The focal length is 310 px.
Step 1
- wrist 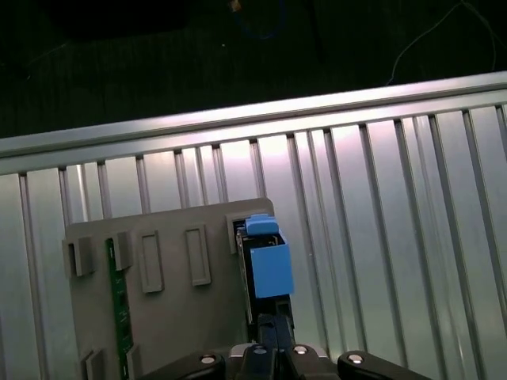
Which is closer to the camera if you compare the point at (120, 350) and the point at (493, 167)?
The point at (120, 350).
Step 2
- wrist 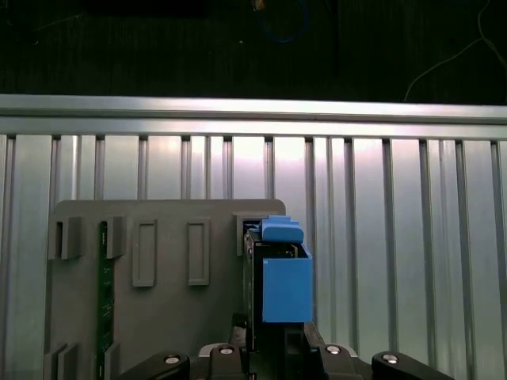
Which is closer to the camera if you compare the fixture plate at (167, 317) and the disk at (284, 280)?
The disk.
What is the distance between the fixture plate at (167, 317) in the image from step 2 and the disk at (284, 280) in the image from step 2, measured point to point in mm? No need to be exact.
~193 mm.
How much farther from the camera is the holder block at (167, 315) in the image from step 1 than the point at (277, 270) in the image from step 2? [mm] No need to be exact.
183 mm.
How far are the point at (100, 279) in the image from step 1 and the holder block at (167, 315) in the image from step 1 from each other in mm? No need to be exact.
~74 mm.
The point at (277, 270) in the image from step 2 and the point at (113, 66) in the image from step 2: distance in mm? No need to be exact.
~1174 mm.
